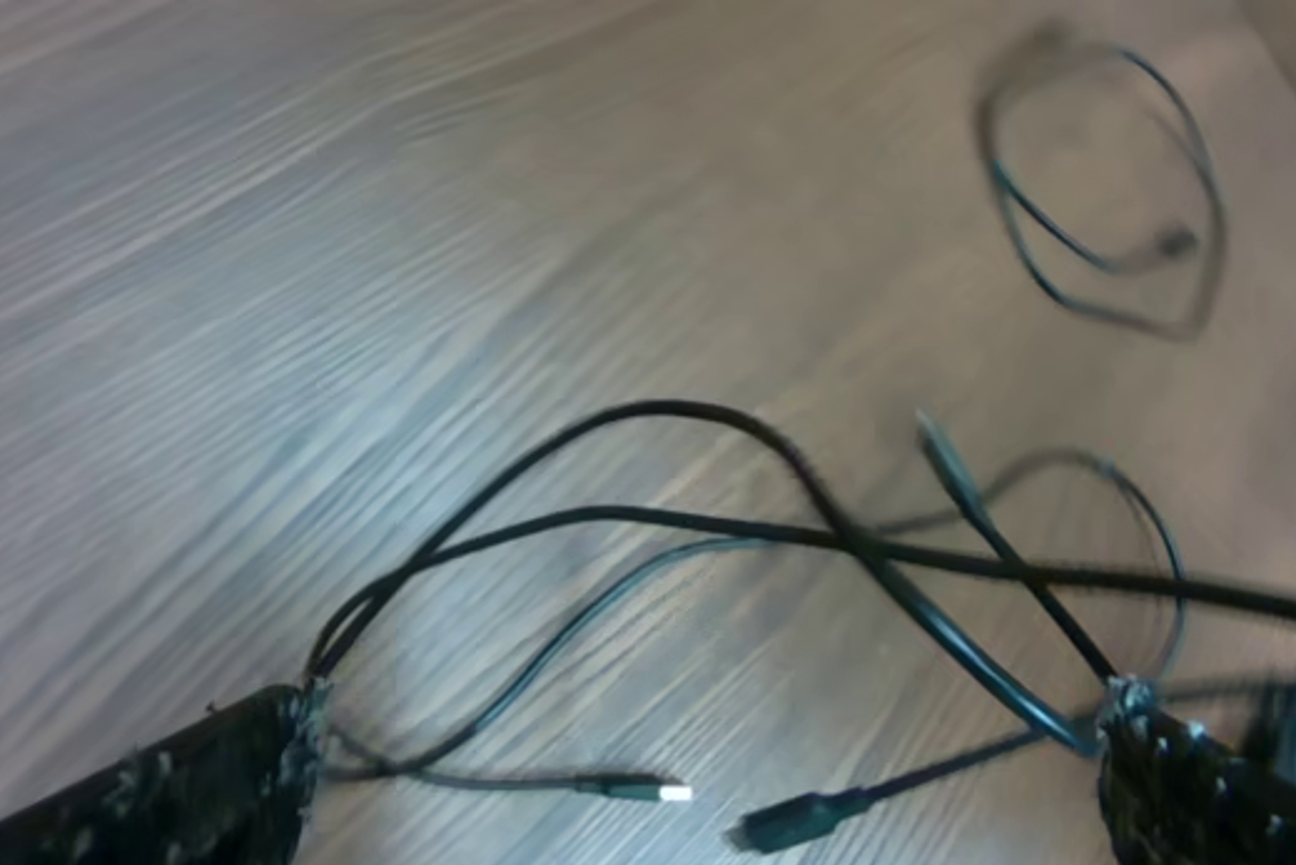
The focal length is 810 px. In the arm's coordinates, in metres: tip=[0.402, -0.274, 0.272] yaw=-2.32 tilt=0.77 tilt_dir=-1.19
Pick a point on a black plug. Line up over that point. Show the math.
Black plug: pixel (796, 821)
Where the gripper would land: (462, 661)
Gap right in the picture ≈ 0.162 m
Gap up in the picture ≈ -0.076 m
Picture right, in the arm's axes = (cos(yaw), sin(yaw)) = (cos(-2.32), sin(-2.32)) = (-0.681, -0.732)
Picture up, in the arm's axes = (-sin(yaw), cos(yaw)) = (0.732, -0.681)
Move = gap right × picture right + gap up × picture up = 0.162 × (-0.681, -0.732) + (-0.076) × (0.732, -0.681) = (-0.166, -0.067) m
Goal = tip + move = (0.402, -0.274) + (-0.166, -0.067) = (0.236, -0.341) m
Distance to move = √((-0.166)² + (-0.067)²) = 0.179 m
Lined up before the move (within 0.02 m)? 0.179 ≥ 0.02, so no
